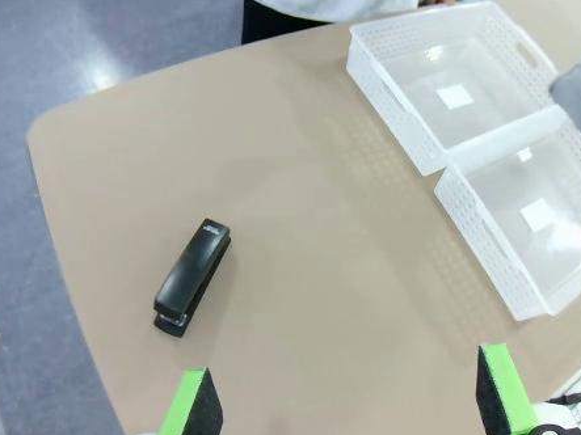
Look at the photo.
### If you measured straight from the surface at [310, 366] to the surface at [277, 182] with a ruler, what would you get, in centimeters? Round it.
21 centimeters

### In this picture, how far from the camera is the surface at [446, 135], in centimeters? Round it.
62 centimeters

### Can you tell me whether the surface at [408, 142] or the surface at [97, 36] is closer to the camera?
the surface at [408, 142]

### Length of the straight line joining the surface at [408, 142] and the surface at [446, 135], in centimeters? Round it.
8 centimeters

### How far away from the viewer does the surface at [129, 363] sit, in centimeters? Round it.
44 centimeters

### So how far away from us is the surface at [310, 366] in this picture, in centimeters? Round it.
46 centimeters

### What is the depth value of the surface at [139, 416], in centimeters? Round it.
42 centimeters

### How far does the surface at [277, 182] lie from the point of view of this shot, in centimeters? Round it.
55 centimeters

